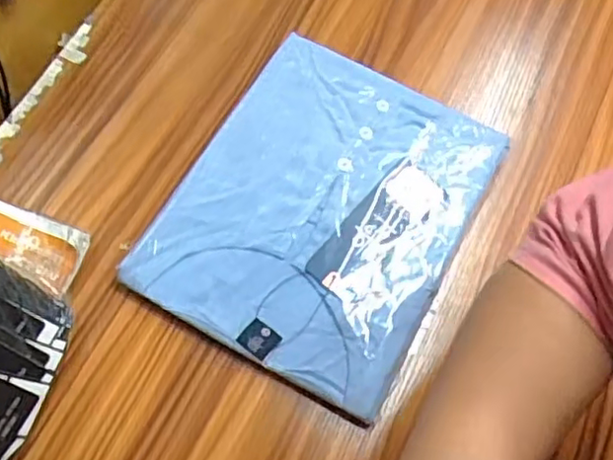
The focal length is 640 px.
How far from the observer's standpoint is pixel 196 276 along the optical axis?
475mm

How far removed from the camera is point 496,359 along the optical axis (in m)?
0.278

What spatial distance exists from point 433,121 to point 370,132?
5.4cm

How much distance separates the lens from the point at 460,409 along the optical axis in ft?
0.875

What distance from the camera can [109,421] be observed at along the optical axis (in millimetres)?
471

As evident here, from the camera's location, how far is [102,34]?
58.8 cm

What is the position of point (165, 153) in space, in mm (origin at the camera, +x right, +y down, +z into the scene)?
(-119, -65, 549)

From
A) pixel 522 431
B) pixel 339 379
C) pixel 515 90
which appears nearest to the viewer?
pixel 522 431

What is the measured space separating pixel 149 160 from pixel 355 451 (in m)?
0.286

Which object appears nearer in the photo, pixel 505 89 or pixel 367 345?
pixel 367 345

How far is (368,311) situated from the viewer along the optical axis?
46.1 centimetres

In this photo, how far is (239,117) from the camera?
0.520 metres

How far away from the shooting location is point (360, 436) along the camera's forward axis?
17.88 inches

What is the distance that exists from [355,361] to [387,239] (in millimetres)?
93

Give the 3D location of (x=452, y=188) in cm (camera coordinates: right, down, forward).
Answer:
(11.4, -3.3, 49.7)

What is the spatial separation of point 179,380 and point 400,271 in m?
0.181

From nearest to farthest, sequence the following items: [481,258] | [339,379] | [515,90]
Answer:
[339,379] < [481,258] < [515,90]

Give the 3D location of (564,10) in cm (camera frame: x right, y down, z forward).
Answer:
(25.2, -21.5, 62.0)

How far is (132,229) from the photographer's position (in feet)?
1.699

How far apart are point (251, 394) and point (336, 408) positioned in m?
0.063

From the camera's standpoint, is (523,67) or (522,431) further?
(523,67)

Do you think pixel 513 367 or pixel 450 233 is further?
pixel 450 233

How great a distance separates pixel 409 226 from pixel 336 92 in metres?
0.132
